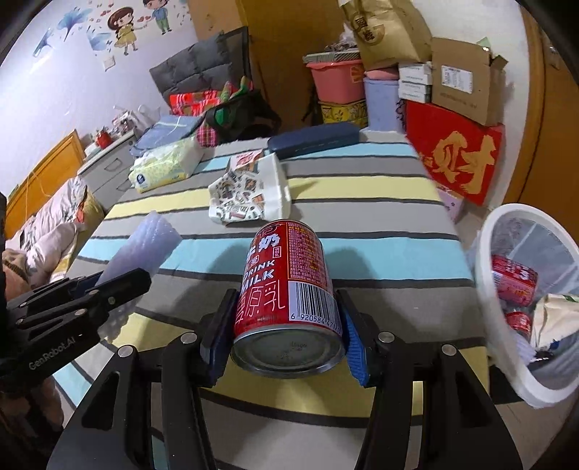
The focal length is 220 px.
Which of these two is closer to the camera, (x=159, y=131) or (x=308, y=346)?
(x=308, y=346)

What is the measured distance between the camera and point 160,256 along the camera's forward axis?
146 mm

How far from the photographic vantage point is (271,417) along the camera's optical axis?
0.110 m

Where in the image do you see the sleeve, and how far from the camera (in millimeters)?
(144, 250), 138 millimeters

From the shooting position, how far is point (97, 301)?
0.089m

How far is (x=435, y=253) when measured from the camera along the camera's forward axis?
163 millimetres

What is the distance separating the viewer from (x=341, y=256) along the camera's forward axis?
0.610 ft

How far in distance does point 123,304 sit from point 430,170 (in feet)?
3.260

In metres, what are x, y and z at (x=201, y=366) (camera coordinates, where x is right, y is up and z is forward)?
(-0.029, -0.044, 0.065)

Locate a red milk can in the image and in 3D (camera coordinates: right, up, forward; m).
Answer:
(287, 275), at (0.002, -0.015, 0.097)

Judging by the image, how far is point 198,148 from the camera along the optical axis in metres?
0.399

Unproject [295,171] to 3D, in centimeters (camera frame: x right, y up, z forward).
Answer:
(1.6, 9.4, 29.5)

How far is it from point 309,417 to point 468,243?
0.973 m

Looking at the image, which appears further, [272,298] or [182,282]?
[182,282]

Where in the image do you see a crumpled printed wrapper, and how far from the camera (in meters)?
(249, 195), 0.244 meters

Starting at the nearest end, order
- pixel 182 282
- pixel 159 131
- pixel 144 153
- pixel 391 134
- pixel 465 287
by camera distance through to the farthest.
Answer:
pixel 465 287 < pixel 182 282 < pixel 391 134 < pixel 144 153 < pixel 159 131

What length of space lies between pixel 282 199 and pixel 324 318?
0.548 feet

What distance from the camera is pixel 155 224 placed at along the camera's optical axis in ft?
0.482

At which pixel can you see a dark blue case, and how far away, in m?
[312, 139], 0.315 m

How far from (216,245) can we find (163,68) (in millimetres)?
930

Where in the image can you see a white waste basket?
(513,362)

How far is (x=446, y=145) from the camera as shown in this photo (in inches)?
23.66
